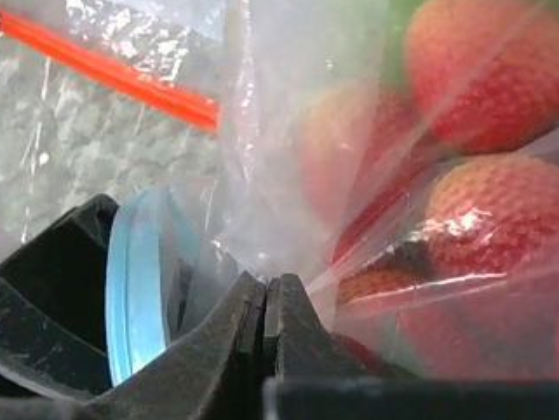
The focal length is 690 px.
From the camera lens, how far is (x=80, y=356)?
0.179 m

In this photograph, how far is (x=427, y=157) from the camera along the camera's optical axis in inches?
7.70

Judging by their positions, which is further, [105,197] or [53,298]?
[105,197]

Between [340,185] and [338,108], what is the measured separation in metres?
0.022

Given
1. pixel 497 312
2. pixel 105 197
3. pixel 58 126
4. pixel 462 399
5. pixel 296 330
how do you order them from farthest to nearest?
pixel 58 126 > pixel 105 197 > pixel 497 312 > pixel 296 330 > pixel 462 399

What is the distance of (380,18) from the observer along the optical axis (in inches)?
7.99

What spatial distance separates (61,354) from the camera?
6.95 inches

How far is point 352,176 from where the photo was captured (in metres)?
0.193

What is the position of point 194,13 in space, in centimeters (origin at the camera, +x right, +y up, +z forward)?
(-3.8, 8.8, 30.5)

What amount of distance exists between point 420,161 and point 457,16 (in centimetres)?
4.2

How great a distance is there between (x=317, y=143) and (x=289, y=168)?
0.011 m

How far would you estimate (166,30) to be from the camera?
1.039ft

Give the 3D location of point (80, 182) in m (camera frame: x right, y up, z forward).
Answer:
(-0.101, 0.014, 0.351)

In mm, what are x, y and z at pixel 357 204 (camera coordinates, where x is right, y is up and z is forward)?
(22, 2, 193)

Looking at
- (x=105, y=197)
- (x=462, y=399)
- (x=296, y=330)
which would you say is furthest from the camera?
(x=105, y=197)

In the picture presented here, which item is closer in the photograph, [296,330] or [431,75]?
[296,330]

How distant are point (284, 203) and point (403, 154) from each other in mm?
36

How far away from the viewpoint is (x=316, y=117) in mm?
197

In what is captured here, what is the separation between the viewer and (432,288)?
0.183 m

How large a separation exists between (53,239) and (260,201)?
0.065 m

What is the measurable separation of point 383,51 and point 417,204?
4.7cm

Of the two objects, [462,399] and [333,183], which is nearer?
[462,399]

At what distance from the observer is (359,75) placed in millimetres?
202
